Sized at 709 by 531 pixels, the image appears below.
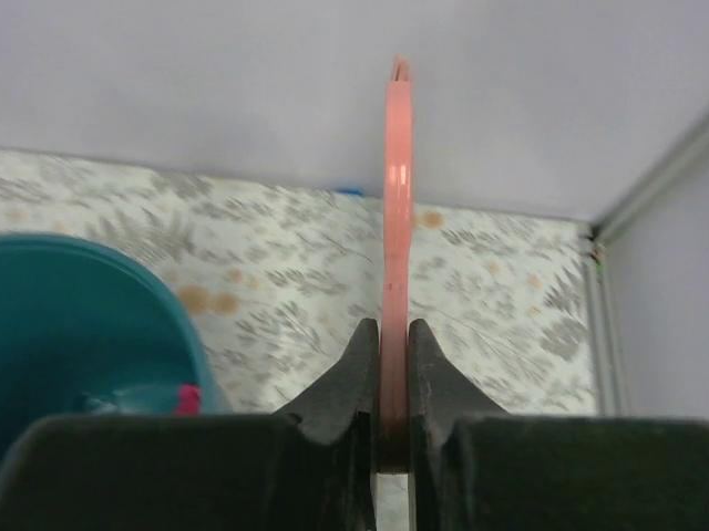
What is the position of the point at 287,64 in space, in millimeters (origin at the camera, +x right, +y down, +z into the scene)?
(-66, -200, 486)

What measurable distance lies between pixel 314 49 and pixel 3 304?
0.334m

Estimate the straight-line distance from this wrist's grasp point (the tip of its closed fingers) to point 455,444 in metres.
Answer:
0.116

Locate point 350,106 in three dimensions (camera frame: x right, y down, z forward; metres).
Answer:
(-0.003, -0.174, 0.528)

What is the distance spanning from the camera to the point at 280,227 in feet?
2.110

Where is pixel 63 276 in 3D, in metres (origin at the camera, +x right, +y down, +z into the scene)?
(-0.202, 0.007, 0.351)

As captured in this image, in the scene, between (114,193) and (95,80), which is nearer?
(95,80)

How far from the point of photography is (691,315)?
495 millimetres

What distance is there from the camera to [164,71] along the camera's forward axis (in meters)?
0.515

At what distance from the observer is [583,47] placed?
42.2 centimetres

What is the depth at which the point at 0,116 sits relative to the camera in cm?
61.5

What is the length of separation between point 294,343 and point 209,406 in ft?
0.961

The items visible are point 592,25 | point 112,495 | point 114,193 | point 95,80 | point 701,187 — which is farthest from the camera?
point 114,193

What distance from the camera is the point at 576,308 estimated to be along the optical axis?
2.013 feet

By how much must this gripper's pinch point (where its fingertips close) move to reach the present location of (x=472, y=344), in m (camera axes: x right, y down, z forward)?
(0.135, 0.078, 0.437)

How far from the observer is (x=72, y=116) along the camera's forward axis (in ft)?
1.965

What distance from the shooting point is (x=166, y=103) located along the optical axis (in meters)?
0.560

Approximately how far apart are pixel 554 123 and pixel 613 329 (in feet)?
0.965

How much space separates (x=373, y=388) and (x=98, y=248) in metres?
0.285

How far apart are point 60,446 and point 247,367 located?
547mm

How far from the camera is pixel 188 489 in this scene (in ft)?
0.104

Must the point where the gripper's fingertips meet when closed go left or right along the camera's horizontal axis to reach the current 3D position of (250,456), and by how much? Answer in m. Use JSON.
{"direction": "left", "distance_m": 0.020}

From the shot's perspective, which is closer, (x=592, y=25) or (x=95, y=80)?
(x=592, y=25)

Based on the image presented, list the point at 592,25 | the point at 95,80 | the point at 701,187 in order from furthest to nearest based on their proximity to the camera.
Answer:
the point at 95,80
the point at 701,187
the point at 592,25

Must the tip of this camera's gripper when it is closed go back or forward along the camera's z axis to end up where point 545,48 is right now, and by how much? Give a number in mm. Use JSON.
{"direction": "forward", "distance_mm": 280}

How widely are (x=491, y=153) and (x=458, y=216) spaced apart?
118mm

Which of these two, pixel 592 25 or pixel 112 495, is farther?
pixel 592 25
